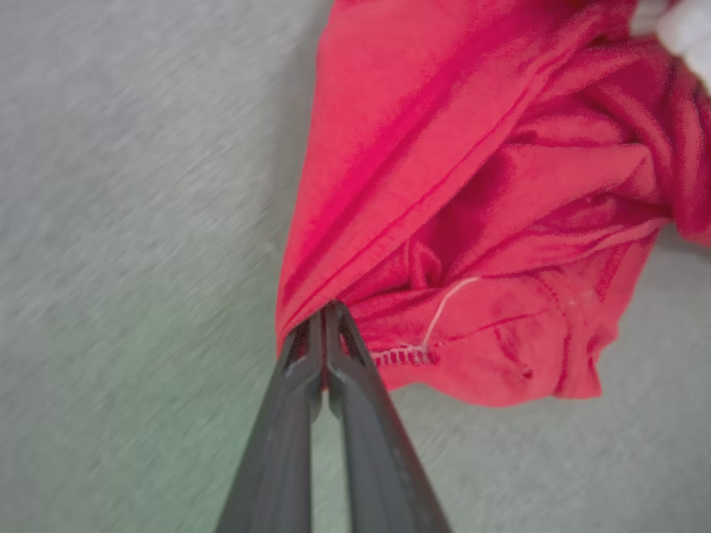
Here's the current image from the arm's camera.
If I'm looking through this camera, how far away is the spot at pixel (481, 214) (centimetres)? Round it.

13 centimetres

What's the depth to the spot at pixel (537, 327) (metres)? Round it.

0.13 metres

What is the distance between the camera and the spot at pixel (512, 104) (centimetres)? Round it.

13 centimetres

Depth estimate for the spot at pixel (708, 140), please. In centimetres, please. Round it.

14 centimetres

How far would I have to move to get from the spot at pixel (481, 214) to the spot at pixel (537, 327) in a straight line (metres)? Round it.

0.04 metres

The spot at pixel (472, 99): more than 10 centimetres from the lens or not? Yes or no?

yes

